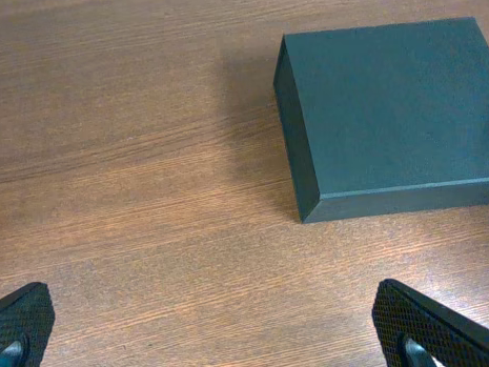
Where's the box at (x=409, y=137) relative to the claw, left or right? right
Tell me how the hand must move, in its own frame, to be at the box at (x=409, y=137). right by 174 millimetres, then down by 28 millimetres, then forward by 219 millimetres
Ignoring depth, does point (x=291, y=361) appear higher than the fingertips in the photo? nope
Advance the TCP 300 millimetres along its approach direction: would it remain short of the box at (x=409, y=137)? nope
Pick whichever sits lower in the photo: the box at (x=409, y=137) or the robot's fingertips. the robot's fingertips
